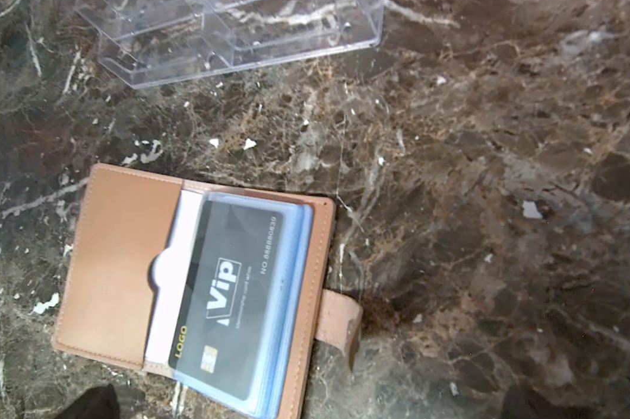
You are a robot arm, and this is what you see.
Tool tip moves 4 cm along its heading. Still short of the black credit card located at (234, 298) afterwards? Yes.
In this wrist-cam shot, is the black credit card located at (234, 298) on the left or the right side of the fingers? left
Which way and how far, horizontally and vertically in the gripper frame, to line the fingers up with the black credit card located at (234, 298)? Left: 3.8 cm, down: 5.7 cm.
